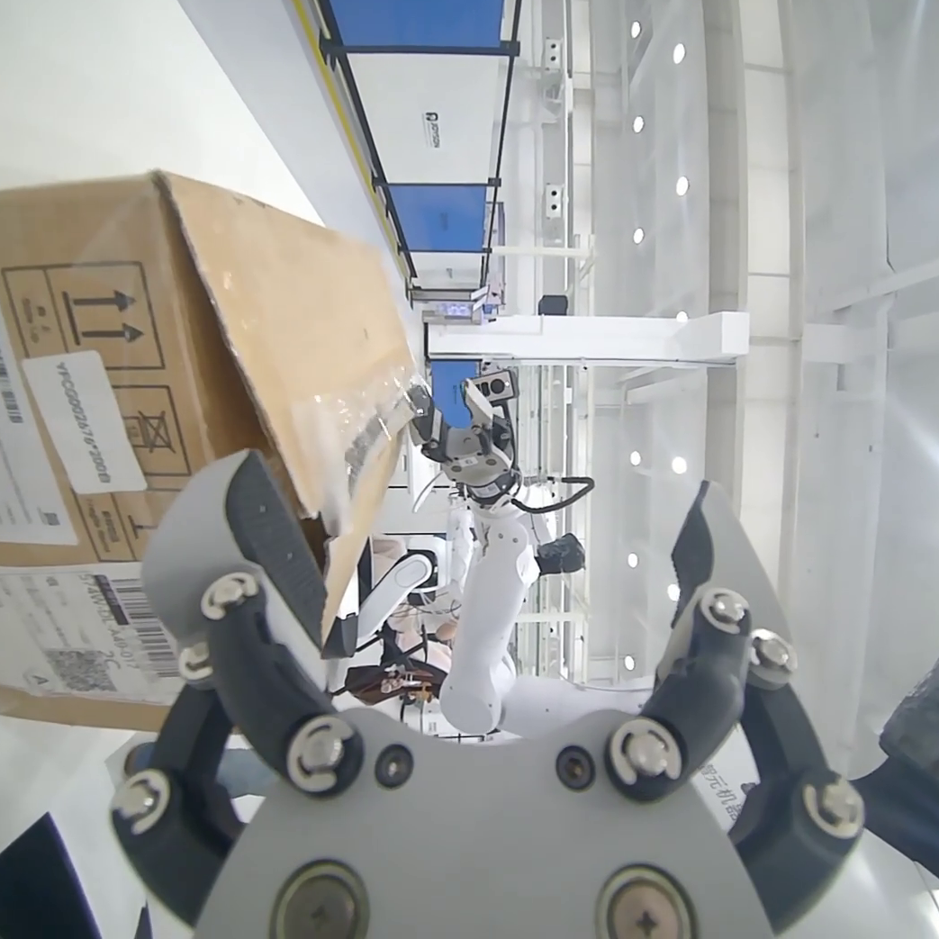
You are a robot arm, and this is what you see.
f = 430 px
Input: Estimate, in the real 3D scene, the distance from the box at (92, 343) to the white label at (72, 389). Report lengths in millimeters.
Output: 19 millimeters
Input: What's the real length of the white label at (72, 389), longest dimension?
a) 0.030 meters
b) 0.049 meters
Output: b)
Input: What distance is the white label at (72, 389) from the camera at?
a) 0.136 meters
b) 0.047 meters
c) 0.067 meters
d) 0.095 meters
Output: a)
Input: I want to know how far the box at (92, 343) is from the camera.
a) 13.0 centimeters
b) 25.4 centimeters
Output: a)
